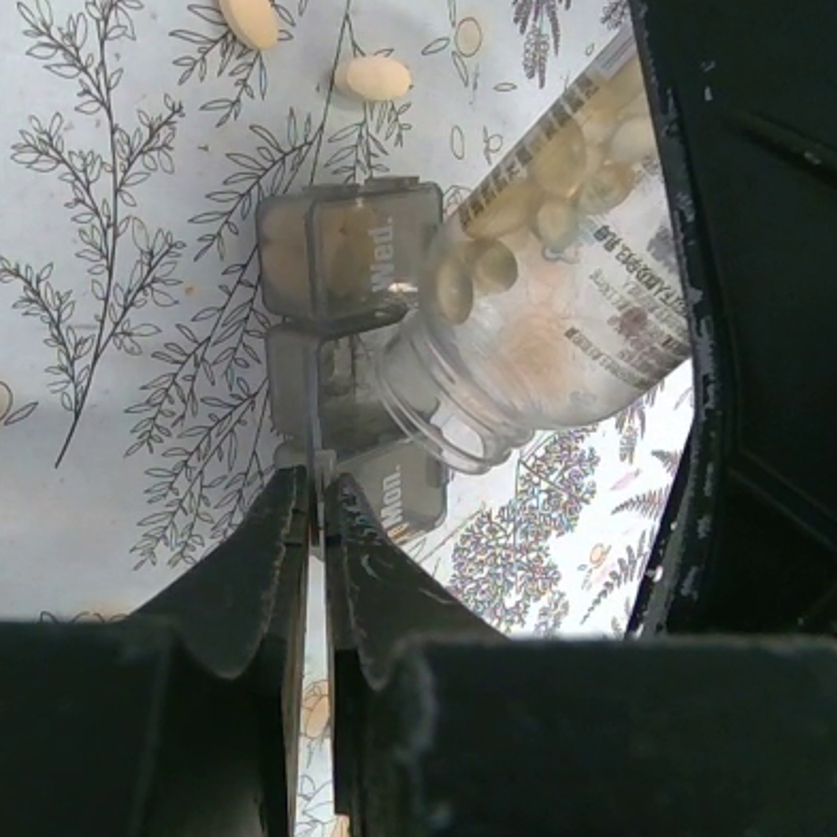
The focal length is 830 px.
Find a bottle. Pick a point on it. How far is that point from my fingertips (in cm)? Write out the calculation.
Where the fingertips would meet: at (313, 492), depth ≈ 14.9 cm
Bottle: at (546, 322), depth ≈ 14.7 cm
Ahead = object depth - fingertip depth = 14.7 - 14.9 = -0.2 cm
Right of the fingertips ≈ 4.1 cm
Down from the fingertips ≈ -3.0 cm
Total distance = √(ahead² + right² + down²) = √((-0.2)² + 4.1² + (-3.0)²) = 5.1 cm
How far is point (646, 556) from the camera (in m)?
0.325
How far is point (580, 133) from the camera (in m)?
0.140
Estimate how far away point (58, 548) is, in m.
0.176
